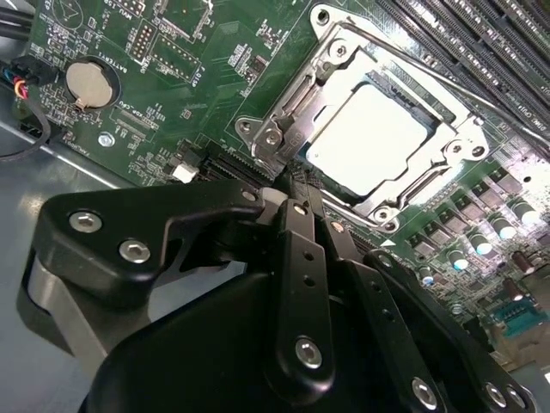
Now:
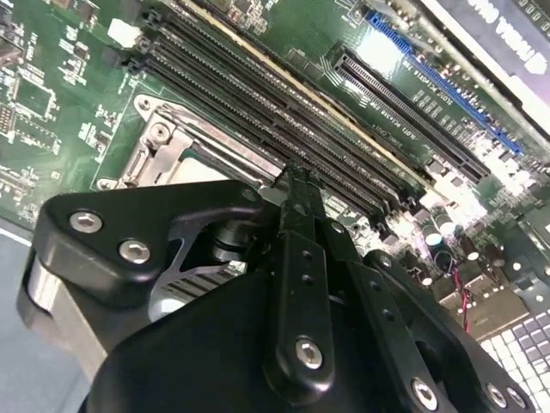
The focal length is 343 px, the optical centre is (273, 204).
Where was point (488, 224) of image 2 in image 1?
out of view
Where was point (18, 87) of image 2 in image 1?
out of view
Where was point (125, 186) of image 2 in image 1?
[274, 125]
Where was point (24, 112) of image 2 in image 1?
[169, 30]
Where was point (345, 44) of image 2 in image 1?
out of view
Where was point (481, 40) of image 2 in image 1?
out of view
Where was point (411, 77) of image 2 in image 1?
out of view
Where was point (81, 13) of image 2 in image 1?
out of view
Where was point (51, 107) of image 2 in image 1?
[204, 23]
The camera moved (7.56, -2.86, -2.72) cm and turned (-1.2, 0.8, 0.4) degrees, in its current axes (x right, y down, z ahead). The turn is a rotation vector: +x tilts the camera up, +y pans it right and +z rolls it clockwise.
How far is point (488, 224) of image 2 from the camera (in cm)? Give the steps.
In image 1: out of view, so can't triangulate
Depth: about 18.4 cm
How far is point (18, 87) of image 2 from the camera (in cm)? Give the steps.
In image 1: out of view, so can't triangulate
Depth: about 15.6 cm
